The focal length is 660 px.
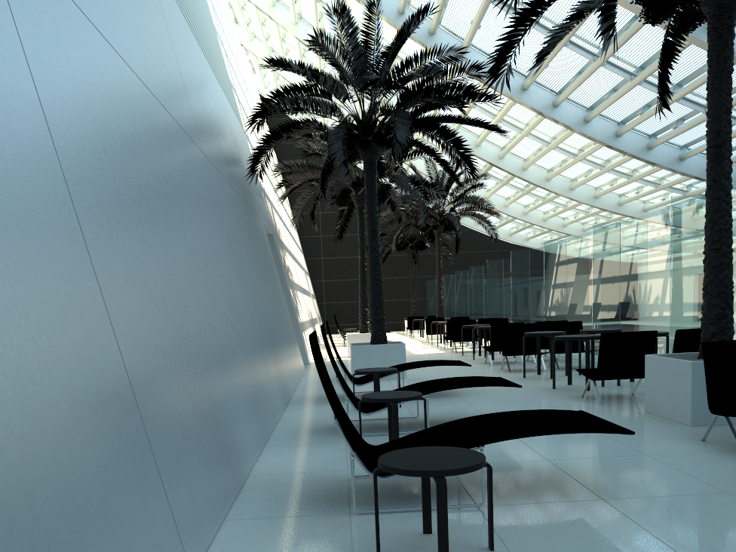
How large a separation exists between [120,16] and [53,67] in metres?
2.37

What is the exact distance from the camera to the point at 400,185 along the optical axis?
54.7 feet

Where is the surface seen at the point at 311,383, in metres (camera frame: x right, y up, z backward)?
(-1.04, -1.94, -11.82)

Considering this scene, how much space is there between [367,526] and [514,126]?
1992 centimetres

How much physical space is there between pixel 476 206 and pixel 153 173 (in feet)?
68.6

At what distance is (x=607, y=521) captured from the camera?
3.65 metres

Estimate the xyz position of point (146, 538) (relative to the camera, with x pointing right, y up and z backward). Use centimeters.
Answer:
(-95, -111, -266)

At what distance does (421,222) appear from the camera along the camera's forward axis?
25.8 meters

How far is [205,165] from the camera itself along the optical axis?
8003 mm

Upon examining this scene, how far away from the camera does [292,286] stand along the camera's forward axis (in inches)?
728

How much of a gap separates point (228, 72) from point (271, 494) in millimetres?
14154

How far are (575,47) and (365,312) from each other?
8023 mm

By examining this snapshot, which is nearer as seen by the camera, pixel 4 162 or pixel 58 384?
pixel 58 384

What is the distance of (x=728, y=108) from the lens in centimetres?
708

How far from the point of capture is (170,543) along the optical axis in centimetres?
292

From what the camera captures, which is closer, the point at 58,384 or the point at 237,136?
the point at 58,384

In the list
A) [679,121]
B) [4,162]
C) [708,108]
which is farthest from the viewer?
[679,121]

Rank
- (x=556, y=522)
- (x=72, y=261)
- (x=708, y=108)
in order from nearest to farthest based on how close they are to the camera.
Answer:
1. (x=72, y=261)
2. (x=556, y=522)
3. (x=708, y=108)

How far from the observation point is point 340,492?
4.49 m

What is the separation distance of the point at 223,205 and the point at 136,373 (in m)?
5.56

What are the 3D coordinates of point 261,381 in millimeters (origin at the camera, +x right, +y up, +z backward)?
(-1204, -1175, -7321)

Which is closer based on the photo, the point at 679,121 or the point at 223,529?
the point at 223,529

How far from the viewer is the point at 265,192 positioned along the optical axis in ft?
60.0
